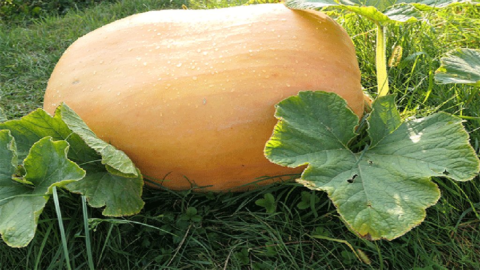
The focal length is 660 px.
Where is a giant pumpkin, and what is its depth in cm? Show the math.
Pixel: (202, 85)
Edge pixels: (44, 107), (356, 66)
Apparent size = √((356 - 44)² + (107 - 66)²) = 315 px
True size ≈ 61.0 cm
Depth = focal length · true size / apparent size = 660 · 61.0 / 315 = 127.8 cm
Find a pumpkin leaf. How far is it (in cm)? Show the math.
Pixel: (97, 142)
Edge pixels: (58, 108), (135, 176)
Apparent size = √((135 - 58)² + (176 - 108)²) = 103 px
True size ≈ 18.6 cm
Depth = focal length · true size / apparent size = 660 · 18.6 / 103 = 119.2 cm
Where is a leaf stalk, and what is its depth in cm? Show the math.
Pixel: (381, 61)
Edge pixels: (379, 22), (383, 95)
Apparent size = √((383 - 379)² + (95 - 22)²) = 73 px
True size ≈ 15.5 cm
Depth = focal length · true size / apparent size = 660 · 15.5 / 73 = 140.1 cm
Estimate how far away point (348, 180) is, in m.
1.19
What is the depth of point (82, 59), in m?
1.36
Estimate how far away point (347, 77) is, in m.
1.32
